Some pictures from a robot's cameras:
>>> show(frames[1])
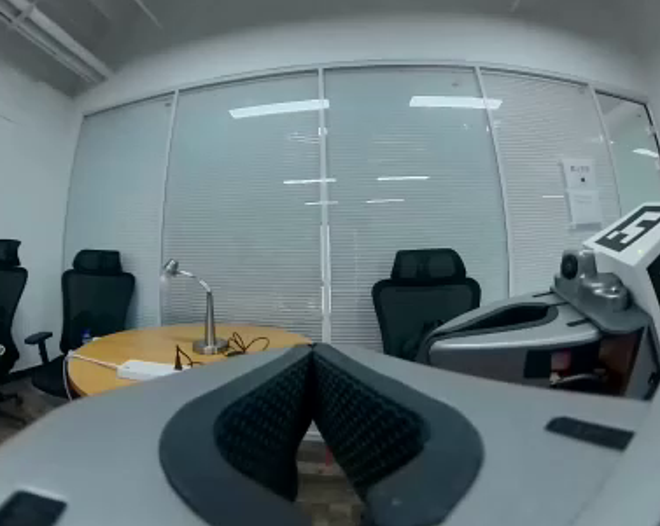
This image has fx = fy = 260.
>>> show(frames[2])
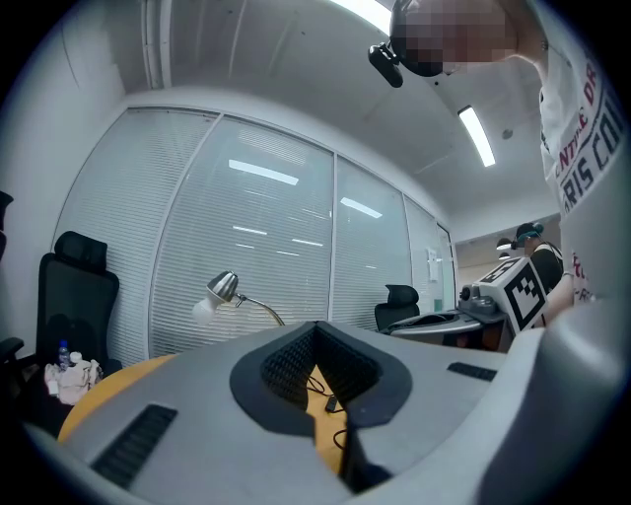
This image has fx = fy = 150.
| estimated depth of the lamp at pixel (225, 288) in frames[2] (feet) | 1 |
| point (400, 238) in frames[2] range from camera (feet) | 5 |
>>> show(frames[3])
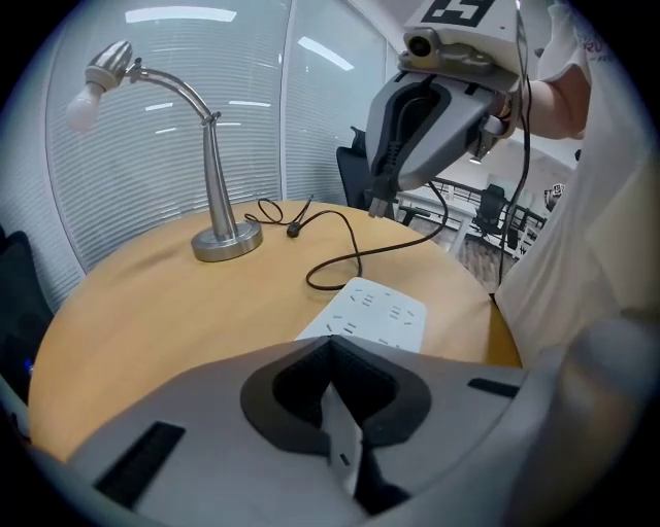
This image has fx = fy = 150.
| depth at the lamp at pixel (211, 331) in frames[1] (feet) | 3 |
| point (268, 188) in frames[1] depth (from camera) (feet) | 5 |
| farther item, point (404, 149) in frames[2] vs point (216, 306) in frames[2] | point (404, 149) in frames[2] |
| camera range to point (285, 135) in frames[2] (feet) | 4 |
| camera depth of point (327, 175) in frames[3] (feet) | 3 |
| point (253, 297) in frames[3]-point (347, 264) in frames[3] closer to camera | point (253, 297) in frames[3] |
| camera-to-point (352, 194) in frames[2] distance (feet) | 4 |
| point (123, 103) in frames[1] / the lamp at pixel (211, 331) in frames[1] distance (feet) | 7 |
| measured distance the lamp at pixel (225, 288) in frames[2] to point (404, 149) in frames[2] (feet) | 10 |
